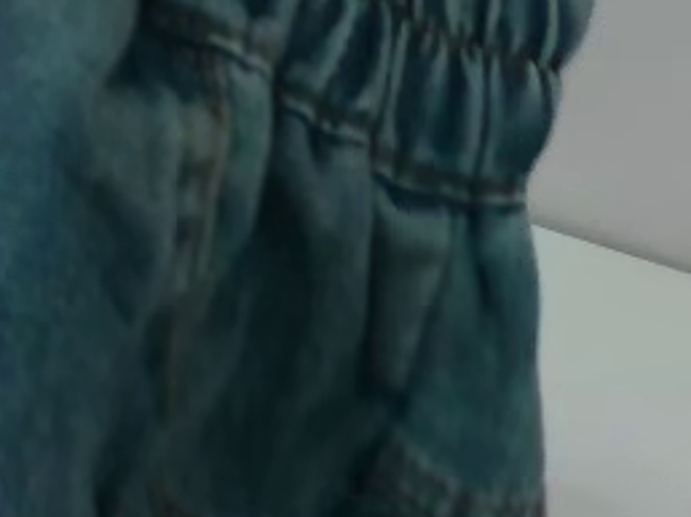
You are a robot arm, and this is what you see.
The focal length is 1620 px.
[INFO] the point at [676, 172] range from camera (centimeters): 55.0
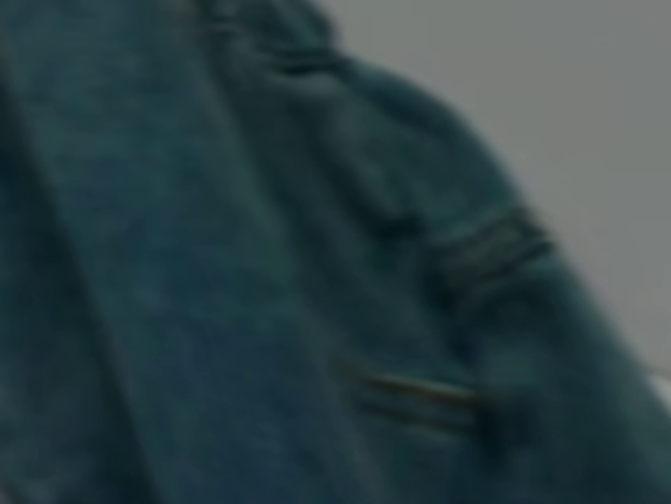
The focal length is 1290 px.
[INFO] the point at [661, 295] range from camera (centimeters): 44.8
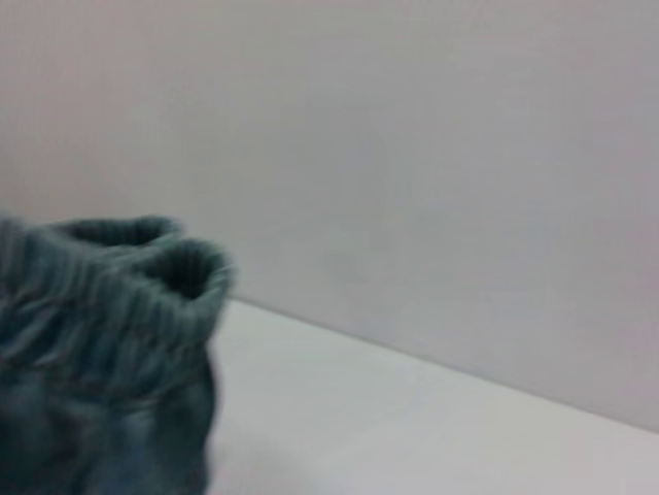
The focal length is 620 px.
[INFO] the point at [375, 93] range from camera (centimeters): 42.8
